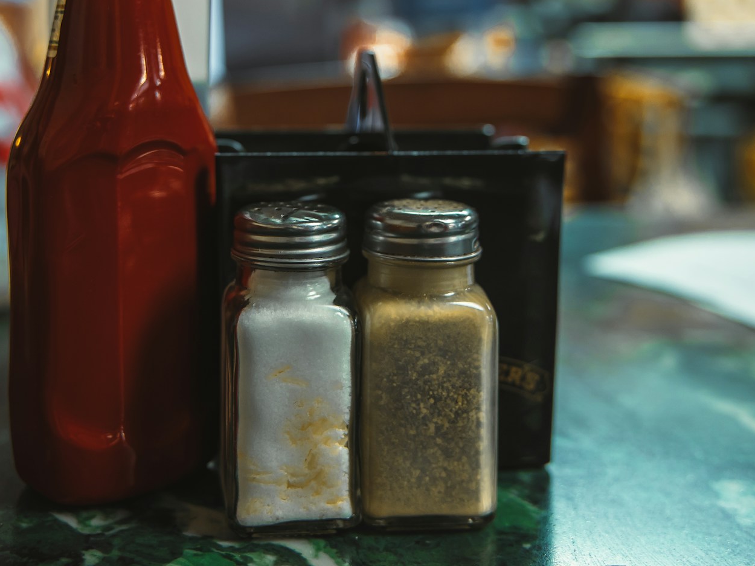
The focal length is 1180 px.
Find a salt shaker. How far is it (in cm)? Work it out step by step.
Position in the image: (289, 374)
Edges: (289, 205), (289, 531)
Apparent span = 531 − 205 = 326 px
Actual span ≈ 9.9 cm
Distance from the camera = focal length × actual span / apparent span = 1180 × 9.9 / 326 = 35.8 cm
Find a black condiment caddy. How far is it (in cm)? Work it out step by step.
Position in the image: (426, 173)
Edges: (228, 131), (555, 322)
Apparent span = √((555 − 228)² + (322 − 131)²) = 379 px
Actual span ≈ 13.1 cm
Distance from the camera = focal length × actual span / apparent span = 1180 × 13.1 / 379 = 40.8 cm
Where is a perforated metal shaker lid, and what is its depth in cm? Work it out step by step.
Position in the image: (423, 231)
Edges: (365, 228), (478, 234)
Apparent span = √((478 − 365)² + (234 − 228)²) = 113 px
Actual span ≈ 3.5 cm
Distance from the camera = focal length × actual span / apparent span = 1180 × 3.5 / 113 = 36.5 cm
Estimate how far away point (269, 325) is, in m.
0.36
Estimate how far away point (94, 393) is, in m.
0.37
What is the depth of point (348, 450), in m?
0.36
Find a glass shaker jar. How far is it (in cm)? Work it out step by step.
Position in the image: (424, 369)
Edges: (420, 200), (432, 527)
Apparent span = √((432 − 420)² + (527 − 200)²) = 327 px
Actual span ≈ 10.1 cm
Distance from the camera = focal length × actual span / apparent span = 1180 × 10.1 / 327 = 36.4 cm
